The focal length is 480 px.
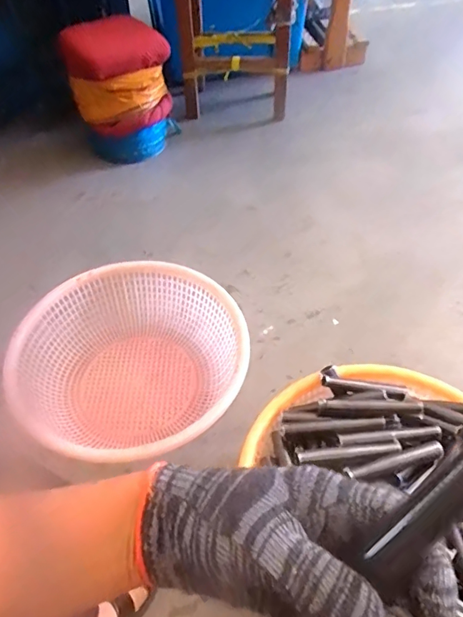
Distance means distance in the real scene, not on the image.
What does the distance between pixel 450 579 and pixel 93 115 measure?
133.9 cm

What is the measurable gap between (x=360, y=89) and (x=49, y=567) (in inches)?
68.83

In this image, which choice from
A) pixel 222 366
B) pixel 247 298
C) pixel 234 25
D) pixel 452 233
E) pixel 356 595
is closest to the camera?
pixel 356 595

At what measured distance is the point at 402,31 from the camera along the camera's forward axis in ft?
6.183

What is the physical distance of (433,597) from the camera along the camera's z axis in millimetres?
199

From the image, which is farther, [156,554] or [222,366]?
[222,366]

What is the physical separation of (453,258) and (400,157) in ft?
1.391

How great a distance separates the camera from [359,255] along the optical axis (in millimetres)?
1106

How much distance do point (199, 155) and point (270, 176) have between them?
8.66 inches

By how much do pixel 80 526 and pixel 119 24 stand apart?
1212 mm

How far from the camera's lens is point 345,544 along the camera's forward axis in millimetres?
222

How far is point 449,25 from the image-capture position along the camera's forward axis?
193.3cm

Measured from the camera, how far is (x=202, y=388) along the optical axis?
0.909 m

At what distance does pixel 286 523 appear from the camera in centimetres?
21.5

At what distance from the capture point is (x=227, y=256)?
1136 mm

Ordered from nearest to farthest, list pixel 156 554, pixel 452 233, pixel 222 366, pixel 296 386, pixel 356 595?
pixel 356 595
pixel 156 554
pixel 296 386
pixel 222 366
pixel 452 233

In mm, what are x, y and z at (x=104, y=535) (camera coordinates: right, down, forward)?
(-65, 116, 246)

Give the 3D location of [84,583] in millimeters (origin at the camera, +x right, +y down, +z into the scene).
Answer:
(-74, 138, 242)

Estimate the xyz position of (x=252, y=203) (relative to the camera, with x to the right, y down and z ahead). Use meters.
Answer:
(0.053, -0.271, 1.240)

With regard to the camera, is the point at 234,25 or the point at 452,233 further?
the point at 234,25

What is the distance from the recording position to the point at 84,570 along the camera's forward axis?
242 mm

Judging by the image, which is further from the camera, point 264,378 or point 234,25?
point 234,25

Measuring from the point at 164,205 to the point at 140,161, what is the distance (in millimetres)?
235
